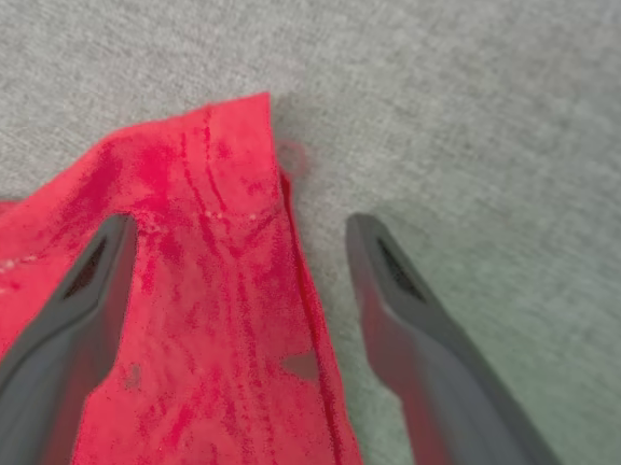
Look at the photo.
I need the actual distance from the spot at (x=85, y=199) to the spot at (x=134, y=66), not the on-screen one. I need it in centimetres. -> About 3.4 centimeters
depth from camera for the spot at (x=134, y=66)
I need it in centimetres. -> About 11.7 centimeters
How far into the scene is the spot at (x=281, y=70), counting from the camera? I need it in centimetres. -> About 11.4 centimeters
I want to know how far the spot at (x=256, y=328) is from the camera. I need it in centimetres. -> About 11.3 centimeters
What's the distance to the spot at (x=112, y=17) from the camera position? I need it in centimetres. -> About 11.7 centimeters
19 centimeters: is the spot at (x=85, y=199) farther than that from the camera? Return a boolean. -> False
